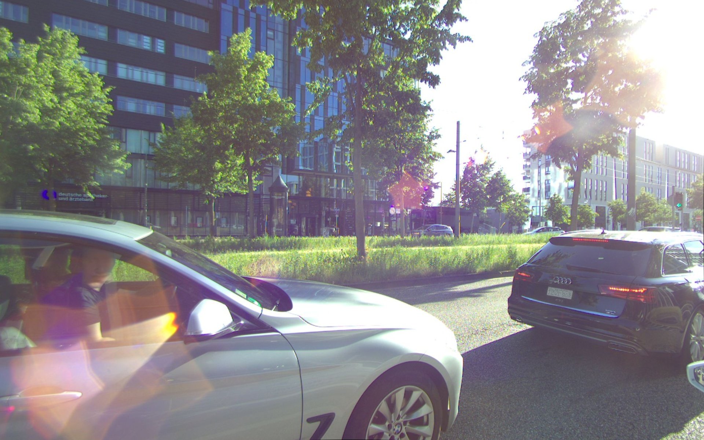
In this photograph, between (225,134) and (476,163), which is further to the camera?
(476,163)

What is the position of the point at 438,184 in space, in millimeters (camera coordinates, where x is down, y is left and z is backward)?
(-3859, -8847, -38237)

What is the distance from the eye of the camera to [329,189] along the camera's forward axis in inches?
2176

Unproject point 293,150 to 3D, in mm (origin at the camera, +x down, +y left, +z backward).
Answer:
(-4088, 3562, -21171)

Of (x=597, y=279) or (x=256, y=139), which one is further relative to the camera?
(x=256, y=139)

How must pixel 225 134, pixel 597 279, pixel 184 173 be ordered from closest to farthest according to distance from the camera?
pixel 597 279 → pixel 225 134 → pixel 184 173

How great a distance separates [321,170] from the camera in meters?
46.6

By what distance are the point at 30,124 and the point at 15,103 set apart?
4.84 feet

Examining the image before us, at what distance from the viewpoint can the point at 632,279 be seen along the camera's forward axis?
12.4 ft

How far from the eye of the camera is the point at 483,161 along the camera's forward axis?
4310cm

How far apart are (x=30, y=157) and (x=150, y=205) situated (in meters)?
17.7

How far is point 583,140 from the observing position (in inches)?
541

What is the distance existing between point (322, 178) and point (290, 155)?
28.3 meters

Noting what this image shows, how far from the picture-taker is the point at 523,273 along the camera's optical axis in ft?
15.5

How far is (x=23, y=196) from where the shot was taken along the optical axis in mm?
33203

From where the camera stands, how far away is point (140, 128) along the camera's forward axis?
125 ft

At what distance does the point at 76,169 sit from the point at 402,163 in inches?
838

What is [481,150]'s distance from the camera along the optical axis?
43.9m

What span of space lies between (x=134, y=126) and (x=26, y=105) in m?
25.2

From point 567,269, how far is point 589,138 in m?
11.0

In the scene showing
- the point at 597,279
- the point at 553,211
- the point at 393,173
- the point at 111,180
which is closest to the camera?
the point at 597,279

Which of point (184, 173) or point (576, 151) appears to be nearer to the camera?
point (576, 151)

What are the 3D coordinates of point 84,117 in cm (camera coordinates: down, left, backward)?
(-645, 1717, -2297)
